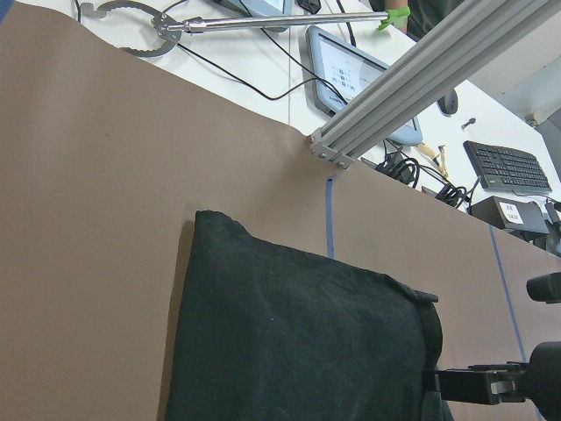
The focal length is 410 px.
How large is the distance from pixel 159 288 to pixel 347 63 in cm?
69.9

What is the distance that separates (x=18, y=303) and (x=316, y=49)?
2.369 ft

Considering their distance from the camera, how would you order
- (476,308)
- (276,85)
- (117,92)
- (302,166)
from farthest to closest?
(276,85) > (476,308) > (302,166) > (117,92)

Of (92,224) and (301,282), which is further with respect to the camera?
(301,282)

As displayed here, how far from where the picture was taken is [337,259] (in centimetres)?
50.6

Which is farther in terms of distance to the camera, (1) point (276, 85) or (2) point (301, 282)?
(1) point (276, 85)

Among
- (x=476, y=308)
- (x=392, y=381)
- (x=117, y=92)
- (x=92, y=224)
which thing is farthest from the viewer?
(x=476, y=308)

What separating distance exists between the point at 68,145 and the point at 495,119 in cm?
133.0

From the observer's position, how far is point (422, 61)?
16.58 inches

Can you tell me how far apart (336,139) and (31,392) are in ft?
1.354

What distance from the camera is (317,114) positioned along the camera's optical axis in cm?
78.6

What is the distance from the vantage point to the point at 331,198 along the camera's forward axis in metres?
0.545

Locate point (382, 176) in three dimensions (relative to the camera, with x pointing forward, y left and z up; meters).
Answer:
(0.632, -0.158, 0.056)

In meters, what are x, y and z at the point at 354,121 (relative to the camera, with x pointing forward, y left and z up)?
(0.498, -0.090, 0.112)

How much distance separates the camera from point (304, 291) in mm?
444

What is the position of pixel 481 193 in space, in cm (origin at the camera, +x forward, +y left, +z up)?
(102.8, -50.6, 4.9)

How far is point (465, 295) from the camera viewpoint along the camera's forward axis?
0.631m

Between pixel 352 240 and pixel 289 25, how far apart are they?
19.27 inches

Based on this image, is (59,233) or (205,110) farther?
(205,110)

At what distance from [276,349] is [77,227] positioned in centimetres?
20.8

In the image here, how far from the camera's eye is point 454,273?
0.639m

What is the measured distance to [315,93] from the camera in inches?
31.42

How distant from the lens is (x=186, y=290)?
36.9 cm
